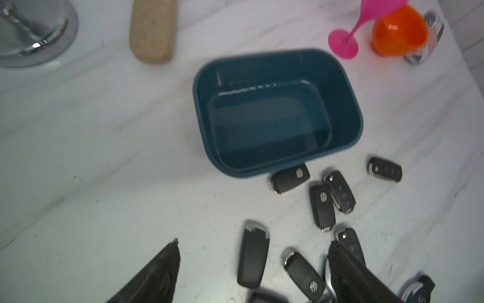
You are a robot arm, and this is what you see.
For a 1 centimeter opening, is the black flip key @ (320,192) narrow enough? No.
How far is the black flip key @ (320,192) from where the picture was taken? Round it. Approx. 28 centimeters.
